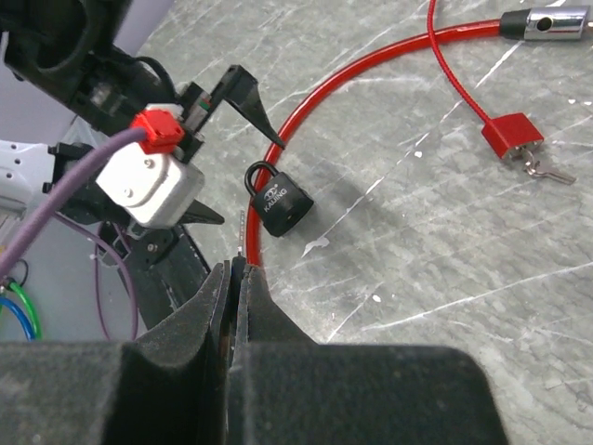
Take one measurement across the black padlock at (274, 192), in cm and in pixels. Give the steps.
Actual span ≈ 5.0 cm
Edge pixels: (256, 211), (289, 178)
Span in the image = √((289 - 256)² + (211 - 178)²) = 47 px
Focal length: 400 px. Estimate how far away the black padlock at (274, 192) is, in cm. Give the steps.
Depth = focal length · actual span / span in the image = 400 · 5.0 / 47 = 42.6 cm
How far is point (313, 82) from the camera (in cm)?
47.5
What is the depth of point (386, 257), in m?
0.379
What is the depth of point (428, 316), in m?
0.347
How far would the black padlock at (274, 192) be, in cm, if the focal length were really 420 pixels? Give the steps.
Depth = focal length · actual span / span in the image = 420 · 5.0 / 47 = 44.7 cm
